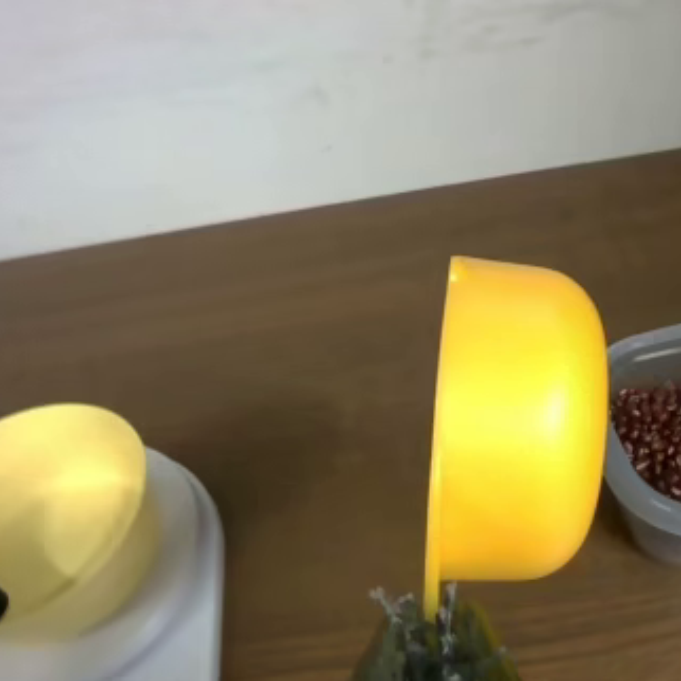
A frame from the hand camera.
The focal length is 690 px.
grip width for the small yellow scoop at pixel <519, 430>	1 in
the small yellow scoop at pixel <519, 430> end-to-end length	2 in
